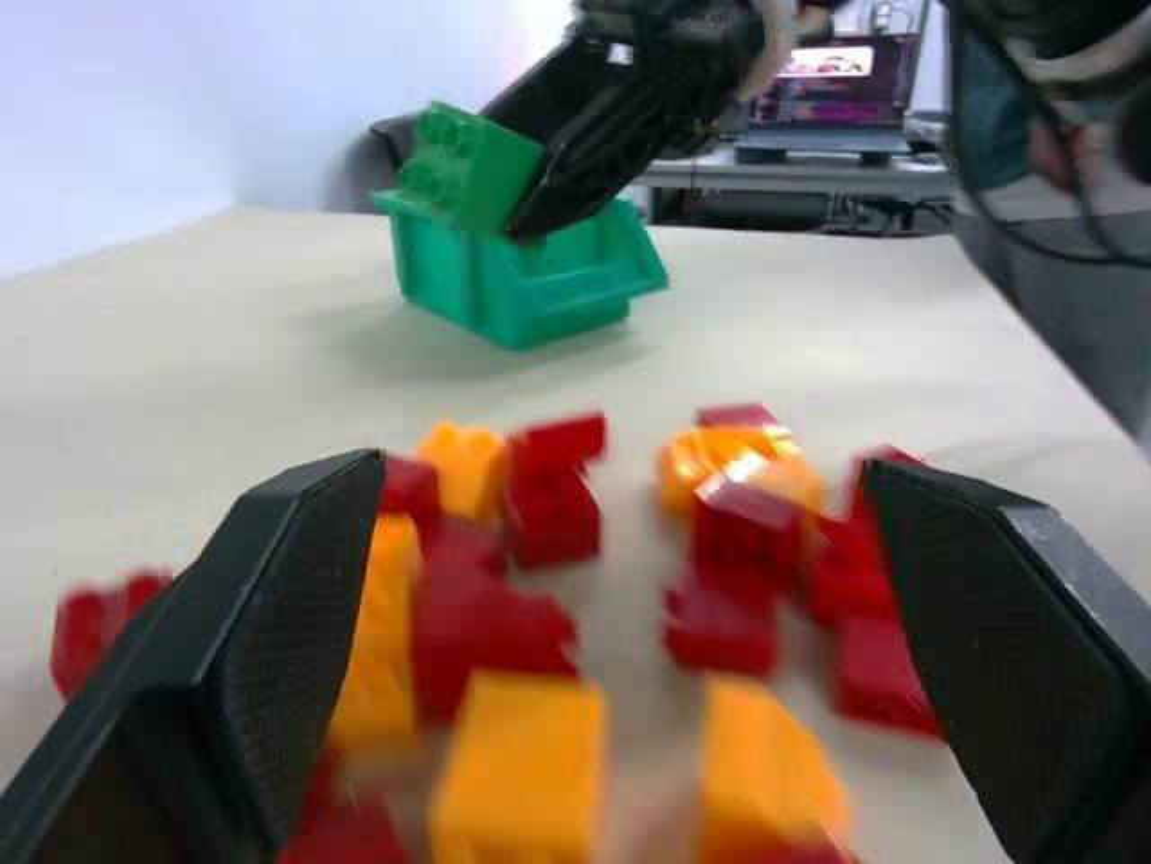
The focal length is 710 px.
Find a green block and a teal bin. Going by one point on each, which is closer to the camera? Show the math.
Green block: pixel (470, 170), depth ≈ 21.5 cm
Teal bin: pixel (562, 287), depth ≈ 45.7 cm
Depths: 21.5 < 45.7
Closer to the camera: green block
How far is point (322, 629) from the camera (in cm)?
7.7
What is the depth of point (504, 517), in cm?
26.0
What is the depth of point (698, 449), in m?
0.29
